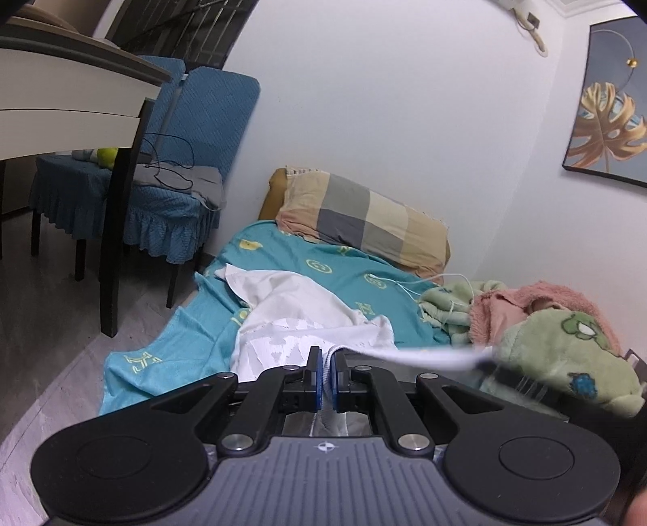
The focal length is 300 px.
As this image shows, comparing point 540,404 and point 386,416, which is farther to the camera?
point 540,404

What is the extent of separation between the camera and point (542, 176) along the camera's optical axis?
44.18 inches

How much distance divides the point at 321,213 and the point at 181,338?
2.521 ft

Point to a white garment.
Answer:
(299,312)

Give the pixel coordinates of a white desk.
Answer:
(61,97)

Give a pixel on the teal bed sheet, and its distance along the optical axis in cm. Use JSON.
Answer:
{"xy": [283, 259], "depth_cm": 75.8}

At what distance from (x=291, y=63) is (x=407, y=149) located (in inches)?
25.96

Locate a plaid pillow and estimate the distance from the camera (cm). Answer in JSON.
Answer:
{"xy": [364, 219], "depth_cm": 109.4}

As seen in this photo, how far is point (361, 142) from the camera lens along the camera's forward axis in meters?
1.22

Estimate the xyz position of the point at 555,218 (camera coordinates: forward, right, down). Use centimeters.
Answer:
(101.4, 99.5, -27.8)

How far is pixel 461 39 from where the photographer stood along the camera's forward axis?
100.4 cm

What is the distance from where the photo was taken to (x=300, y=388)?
0.322ft

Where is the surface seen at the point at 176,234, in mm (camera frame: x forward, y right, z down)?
(924, -508, -162)

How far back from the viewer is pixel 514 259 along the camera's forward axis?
1.23 metres

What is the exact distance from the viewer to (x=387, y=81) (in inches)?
43.80

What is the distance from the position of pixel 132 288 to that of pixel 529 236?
1.74 metres

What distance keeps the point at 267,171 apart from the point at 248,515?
135.6 cm

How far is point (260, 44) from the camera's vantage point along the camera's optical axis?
3.383 ft

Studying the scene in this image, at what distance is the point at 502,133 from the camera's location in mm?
1186

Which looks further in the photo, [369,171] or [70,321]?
[369,171]

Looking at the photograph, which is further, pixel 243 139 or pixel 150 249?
pixel 243 139
